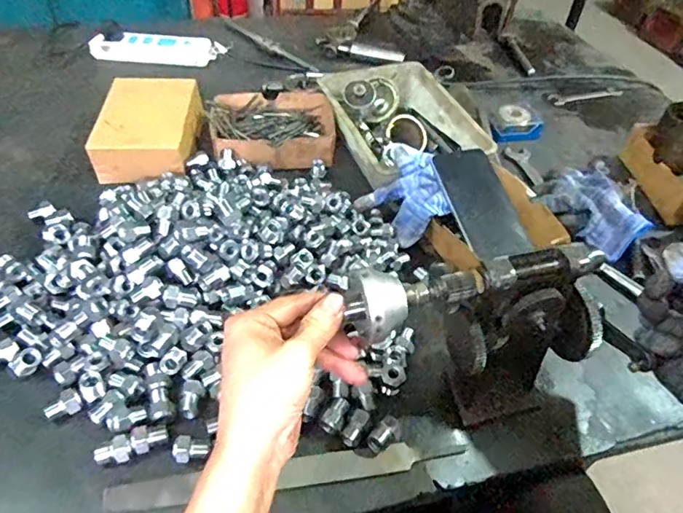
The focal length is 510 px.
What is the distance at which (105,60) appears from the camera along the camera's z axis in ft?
2.93

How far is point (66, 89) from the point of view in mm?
844

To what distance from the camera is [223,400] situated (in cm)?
30.0

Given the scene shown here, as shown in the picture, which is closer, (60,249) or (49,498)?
(49,498)

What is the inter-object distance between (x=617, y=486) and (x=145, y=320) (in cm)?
101.0

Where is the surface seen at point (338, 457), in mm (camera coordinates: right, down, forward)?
(-3, 173, 438)

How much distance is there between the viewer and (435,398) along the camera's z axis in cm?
47.9

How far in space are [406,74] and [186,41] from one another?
401mm

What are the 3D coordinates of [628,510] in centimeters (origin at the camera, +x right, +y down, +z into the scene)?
(56.8, 50.3, 100.7)

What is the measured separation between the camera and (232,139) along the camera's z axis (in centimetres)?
68.4

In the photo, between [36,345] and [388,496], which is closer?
[388,496]

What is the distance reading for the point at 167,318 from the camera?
1.605 feet

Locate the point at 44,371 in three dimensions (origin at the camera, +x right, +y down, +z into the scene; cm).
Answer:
(-28.3, 10.9, 48.4)

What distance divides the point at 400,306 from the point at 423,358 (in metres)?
0.17

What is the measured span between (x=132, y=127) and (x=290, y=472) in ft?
1.60

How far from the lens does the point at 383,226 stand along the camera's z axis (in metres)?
0.62

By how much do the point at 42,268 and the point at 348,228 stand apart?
1.115 feet

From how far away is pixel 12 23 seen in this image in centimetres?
185.1

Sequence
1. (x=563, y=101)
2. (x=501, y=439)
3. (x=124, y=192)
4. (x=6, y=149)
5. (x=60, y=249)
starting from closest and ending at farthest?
(x=501, y=439), (x=60, y=249), (x=124, y=192), (x=6, y=149), (x=563, y=101)

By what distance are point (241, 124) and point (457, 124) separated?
313mm

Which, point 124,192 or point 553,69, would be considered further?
point 553,69

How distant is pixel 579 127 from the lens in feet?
2.78

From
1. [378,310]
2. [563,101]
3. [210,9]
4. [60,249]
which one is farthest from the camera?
[210,9]
